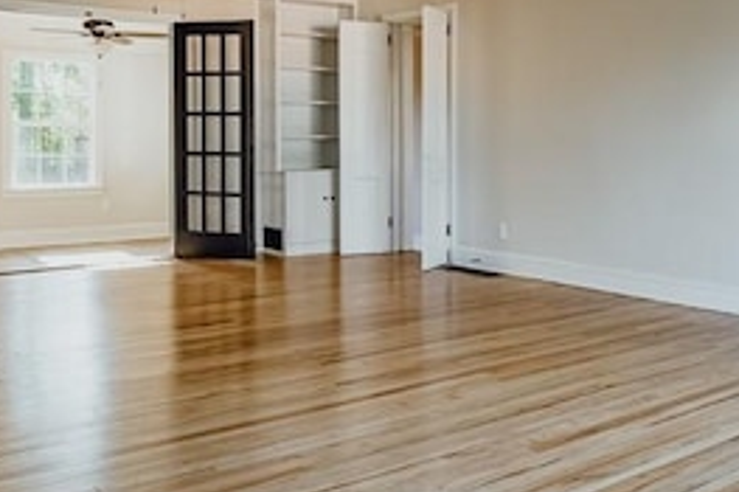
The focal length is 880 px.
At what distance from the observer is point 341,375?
4316mm

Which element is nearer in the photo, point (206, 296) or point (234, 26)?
point (206, 296)

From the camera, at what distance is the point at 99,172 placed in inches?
414

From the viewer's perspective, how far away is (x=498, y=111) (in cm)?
743

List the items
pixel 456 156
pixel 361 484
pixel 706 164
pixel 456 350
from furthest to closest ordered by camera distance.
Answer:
1. pixel 456 156
2. pixel 706 164
3. pixel 456 350
4. pixel 361 484

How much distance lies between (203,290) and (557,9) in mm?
3512

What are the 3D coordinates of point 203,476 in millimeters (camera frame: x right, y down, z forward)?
(-536, 762, 3084)

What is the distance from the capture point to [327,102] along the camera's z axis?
919 centimetres

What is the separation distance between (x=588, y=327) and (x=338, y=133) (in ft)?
13.9

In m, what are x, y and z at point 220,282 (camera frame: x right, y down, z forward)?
(-1.15, 0.27, 7.23)

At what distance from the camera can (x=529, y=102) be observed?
7.10m

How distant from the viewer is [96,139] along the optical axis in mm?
10475

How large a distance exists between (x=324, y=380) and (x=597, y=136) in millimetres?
3317

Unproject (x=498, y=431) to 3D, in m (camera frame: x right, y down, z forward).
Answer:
(0.51, 0.71, 3.41)

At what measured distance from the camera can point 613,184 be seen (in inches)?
251

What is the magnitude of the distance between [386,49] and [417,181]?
1369 mm

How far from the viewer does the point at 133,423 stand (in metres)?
3.68

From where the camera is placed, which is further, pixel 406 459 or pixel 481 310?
pixel 481 310

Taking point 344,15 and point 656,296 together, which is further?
point 344,15

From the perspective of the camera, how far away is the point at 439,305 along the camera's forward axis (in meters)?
6.07

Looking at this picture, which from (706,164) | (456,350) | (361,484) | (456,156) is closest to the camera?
(361,484)

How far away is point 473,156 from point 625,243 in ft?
6.18

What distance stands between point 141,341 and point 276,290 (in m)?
1.76
